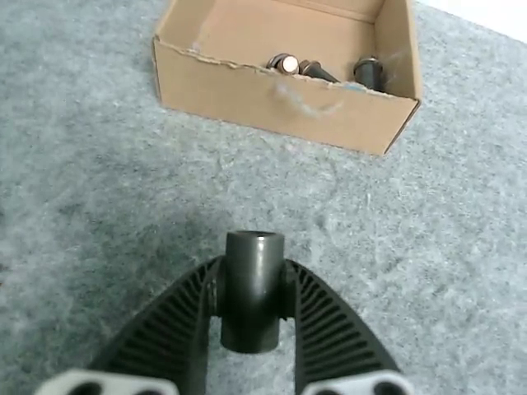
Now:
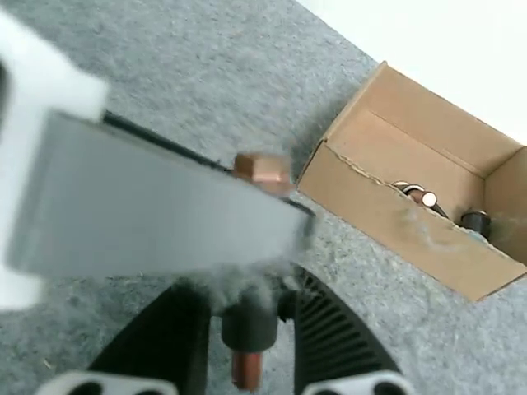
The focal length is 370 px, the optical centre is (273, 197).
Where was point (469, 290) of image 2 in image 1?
[373, 145]
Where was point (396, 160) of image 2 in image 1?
[272, 35]
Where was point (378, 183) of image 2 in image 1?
[233, 66]
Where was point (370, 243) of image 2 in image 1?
[260, 136]
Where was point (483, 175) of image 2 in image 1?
[371, 19]
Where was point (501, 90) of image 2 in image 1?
out of view
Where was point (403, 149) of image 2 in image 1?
[278, 19]
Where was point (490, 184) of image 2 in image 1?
[378, 26]
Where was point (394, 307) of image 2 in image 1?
[300, 191]
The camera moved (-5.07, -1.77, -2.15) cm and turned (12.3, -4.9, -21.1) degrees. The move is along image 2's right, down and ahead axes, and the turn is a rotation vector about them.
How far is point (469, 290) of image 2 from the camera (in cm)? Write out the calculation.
Same point in image 1: (373, 145)
Lens distortion: small
Corrected for the turn = (373, 145) rotated by (-12.3, 4.9, 21.1) degrees = (406, 269)
Parallax in x = 406 - 469 = -63 px
Pixels from centre = 406 - 273 = 133 px
Depth = (focal length × move right - pixels from centre × move ahead) / parallax = (370 × (-5.07) - 133 × (-2.15)) / (-63) = (-1875.9 - (-285.95)) / (-63) = -1589.95 / (-63) = 25.2 cm
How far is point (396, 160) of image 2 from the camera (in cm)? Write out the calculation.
Same point in image 1: (272, 35)
Lens distortion: small
Corrected for the turn = (272, 35) rotated by (-12.3, 4.9, 21.1) degrees = (343, 135)
Parallax in x = 343 - 396 = -53 px
Pixels from centre = 343 - 273 = 70 px
Depth = (focal length × move right - pixels from centre × move ahead) / parallax = (370 × (-5.07) - 70 × (-2.15)) / (-53) = (-1875.9 - (-150.5)) / (-53) = -1725.4 / (-53) = 32.6 cm
